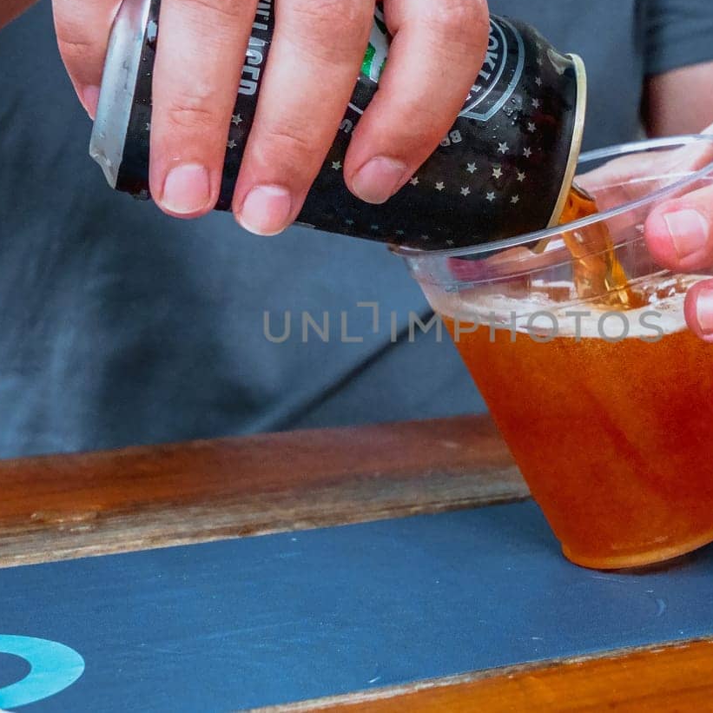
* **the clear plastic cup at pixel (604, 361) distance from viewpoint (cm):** 44.5
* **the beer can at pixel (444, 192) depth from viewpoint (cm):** 43.5
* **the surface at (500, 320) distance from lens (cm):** 45.0
